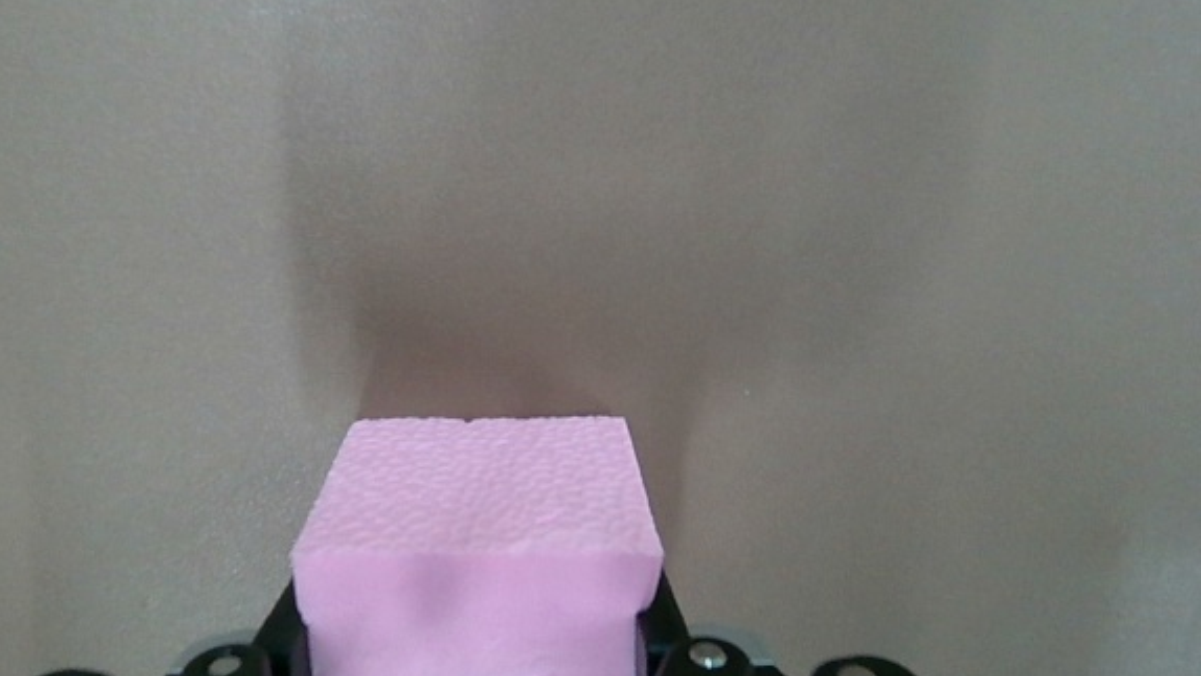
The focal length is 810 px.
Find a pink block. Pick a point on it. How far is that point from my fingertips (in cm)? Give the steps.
Where the fingertips would meet: at (483, 580), depth ≈ 16.4 cm
Pink block: at (478, 559), depth ≈ 12.6 cm
Ahead = object depth - fingertip depth = 12.6 - 16.4 = -3.8 cm
Right of the fingertips ≈ 0.2 cm
Down from the fingertips ≈ -1.7 cm
Distance = sqrt(ahead^2 + right^2 + down^2) = sqrt((-3.8)^2 + 0.2^2 + (-1.7)^2) = 4.2 cm
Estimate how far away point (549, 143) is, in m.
0.17
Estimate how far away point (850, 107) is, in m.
0.17
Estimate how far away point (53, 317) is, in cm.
17.3
